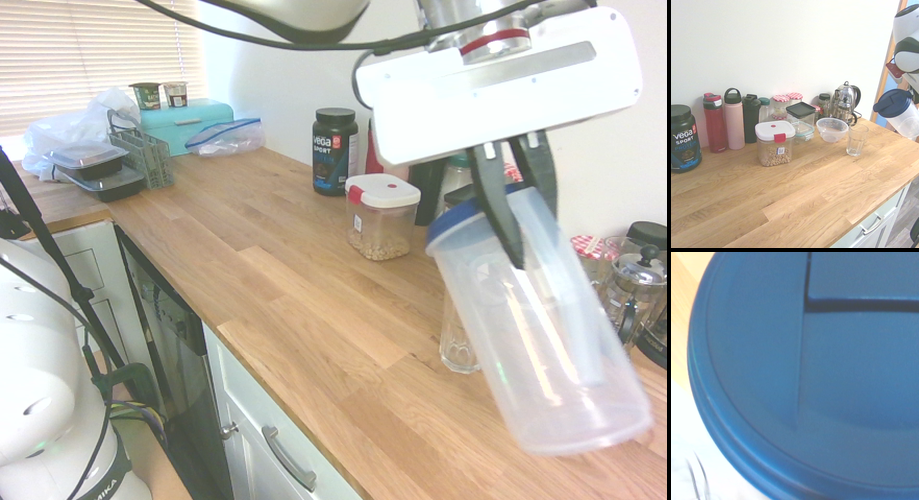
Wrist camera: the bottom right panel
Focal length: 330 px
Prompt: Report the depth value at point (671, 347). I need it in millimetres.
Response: It's roughly 402 mm from the lens.

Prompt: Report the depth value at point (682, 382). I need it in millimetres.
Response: It's roughly 425 mm from the lens.

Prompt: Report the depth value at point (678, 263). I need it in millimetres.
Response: It's roughly 361 mm from the lens.

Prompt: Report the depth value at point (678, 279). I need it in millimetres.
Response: It's roughly 370 mm from the lens.

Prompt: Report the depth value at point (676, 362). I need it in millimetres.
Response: It's roughly 412 mm from the lens.

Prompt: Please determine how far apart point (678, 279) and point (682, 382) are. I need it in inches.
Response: Approximately 5 in.

